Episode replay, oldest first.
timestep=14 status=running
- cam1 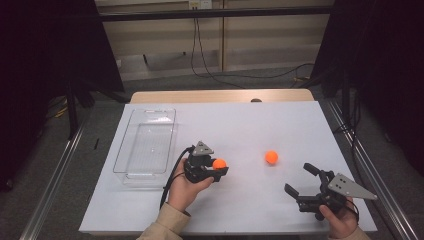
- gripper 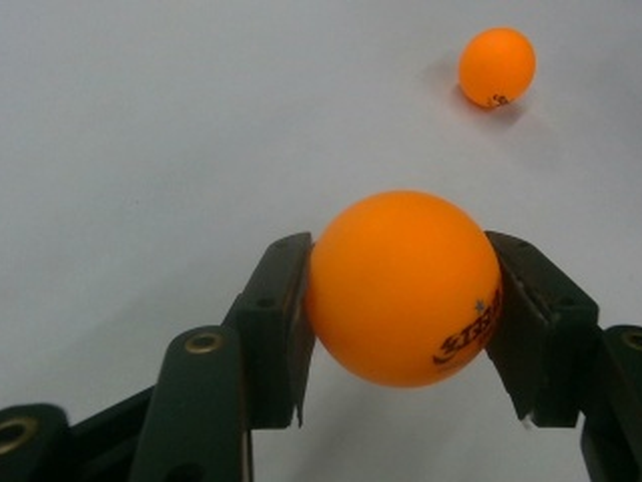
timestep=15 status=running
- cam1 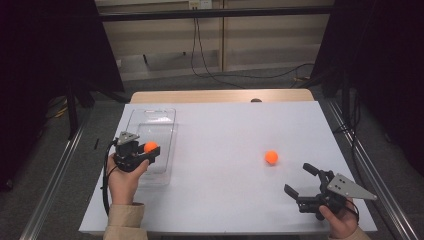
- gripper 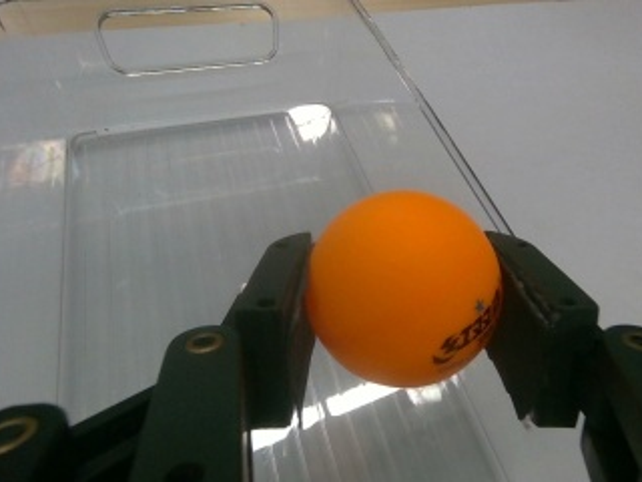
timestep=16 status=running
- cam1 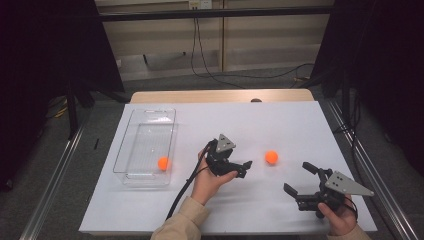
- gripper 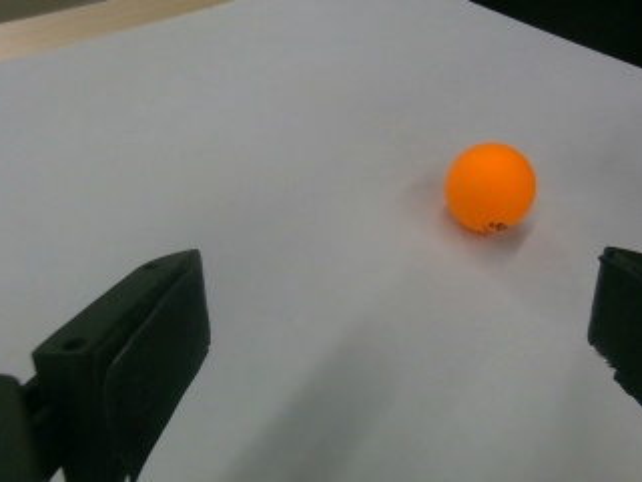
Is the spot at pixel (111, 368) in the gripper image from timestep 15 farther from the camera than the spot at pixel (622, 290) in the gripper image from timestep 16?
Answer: yes
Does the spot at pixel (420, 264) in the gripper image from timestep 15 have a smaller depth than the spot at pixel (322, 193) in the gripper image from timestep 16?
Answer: yes
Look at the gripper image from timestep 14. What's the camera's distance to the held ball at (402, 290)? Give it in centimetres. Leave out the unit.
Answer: 6.5
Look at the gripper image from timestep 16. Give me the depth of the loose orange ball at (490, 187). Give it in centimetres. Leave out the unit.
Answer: 17.6
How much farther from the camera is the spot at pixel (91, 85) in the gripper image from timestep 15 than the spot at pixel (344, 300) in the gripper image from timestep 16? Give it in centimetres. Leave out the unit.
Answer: 9.9
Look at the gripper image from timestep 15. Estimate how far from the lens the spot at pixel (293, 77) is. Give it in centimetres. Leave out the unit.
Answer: 29.1
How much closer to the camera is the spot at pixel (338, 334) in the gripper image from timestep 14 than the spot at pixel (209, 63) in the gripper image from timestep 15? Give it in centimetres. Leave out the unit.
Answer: 22.0
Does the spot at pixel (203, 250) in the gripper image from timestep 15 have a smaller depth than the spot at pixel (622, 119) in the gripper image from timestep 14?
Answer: yes
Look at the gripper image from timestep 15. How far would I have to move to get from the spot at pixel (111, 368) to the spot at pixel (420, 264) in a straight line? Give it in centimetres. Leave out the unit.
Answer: 15.6
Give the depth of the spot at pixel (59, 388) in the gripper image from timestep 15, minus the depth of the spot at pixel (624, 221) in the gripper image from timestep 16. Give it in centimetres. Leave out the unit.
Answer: -3.7
